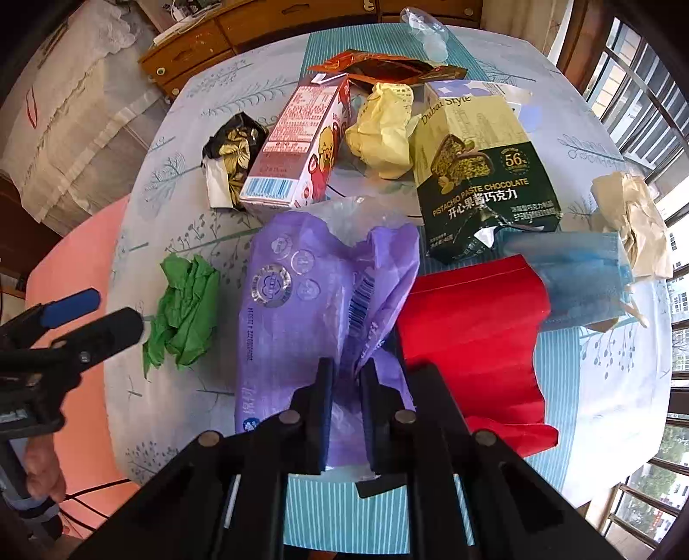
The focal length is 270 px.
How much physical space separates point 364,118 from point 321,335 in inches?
5.80

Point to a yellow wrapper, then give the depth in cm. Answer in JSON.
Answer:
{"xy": [383, 128], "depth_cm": 14.5}

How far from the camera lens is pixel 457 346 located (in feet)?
0.413

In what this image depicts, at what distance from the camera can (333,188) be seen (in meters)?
0.190

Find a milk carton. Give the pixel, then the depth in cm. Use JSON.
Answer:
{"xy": [296, 145], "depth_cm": 14.2}

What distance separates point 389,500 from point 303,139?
0.803ft

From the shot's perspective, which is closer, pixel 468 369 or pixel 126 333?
pixel 126 333

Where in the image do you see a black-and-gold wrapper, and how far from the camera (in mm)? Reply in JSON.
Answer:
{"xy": [228, 159], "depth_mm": 154}

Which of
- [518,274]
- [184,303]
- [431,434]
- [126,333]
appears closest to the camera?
[431,434]

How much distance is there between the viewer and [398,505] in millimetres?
137

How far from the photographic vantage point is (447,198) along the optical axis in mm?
133

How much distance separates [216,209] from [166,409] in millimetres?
185

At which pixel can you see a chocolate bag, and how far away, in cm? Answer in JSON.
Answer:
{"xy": [481, 171], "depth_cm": 11.5}

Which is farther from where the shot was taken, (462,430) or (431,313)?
(431,313)

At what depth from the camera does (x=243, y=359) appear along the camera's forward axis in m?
0.119

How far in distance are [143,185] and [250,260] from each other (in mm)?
282

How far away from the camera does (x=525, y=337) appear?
0.123 m

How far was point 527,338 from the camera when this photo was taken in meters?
0.124

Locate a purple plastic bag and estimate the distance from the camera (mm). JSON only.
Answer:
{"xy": [310, 292], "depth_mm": 115}

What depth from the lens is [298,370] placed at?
11.5 cm

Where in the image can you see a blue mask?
(576,280)

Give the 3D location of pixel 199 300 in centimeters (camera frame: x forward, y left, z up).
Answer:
(15.4, 9.6, -0.2)

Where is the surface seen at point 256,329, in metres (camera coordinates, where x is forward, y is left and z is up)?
(0.118, 0.042, -0.015)
